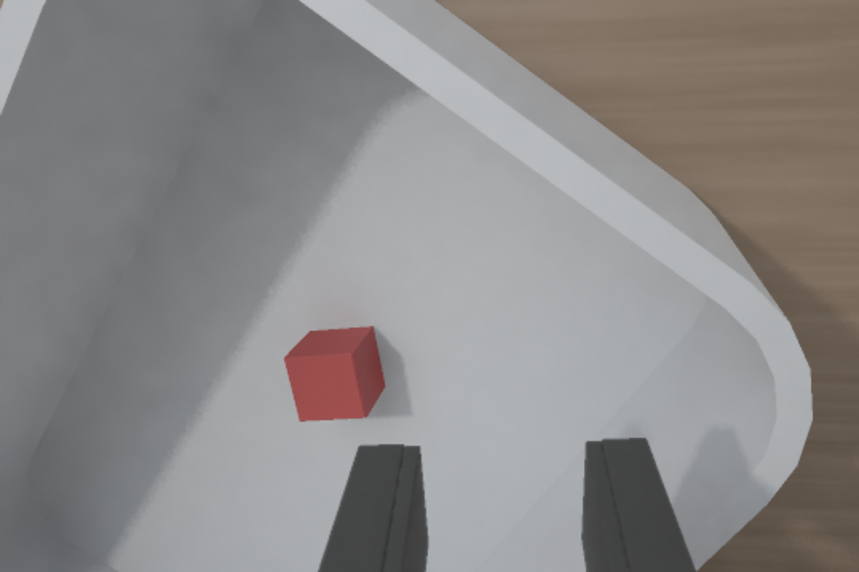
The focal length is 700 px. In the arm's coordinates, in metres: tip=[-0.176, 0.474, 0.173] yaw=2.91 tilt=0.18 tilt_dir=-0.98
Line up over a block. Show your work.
Block: pixel (336, 374)
Spot straight below the gripper: (544, 287)
Gap right in the image ≈ -0.060 m
Gap up in the image ≈ -0.021 m
Image right, in the arm's axes = (cos(yaw), sin(yaw)) = (cos(2.91), sin(2.91)) = (-0.973, 0.230)
Image up, in the arm's axes = (-sin(yaw), cos(yaw)) = (-0.230, -0.973)
Move = gap right × image right + gap up × image up = -0.060 × (-0.973, 0.230) + (-0.021) × (-0.230, -0.973) = (0.063, 0.007) m
Goal = tip + move = (-0.176, 0.474) + (0.063, 0.007) = (-0.113, 0.481) m
Distance to move = √(0.063² + 0.007²) = 0.063 m
Lined up already (within 0.02 m)? 0.063 ≥ 0.02, so no
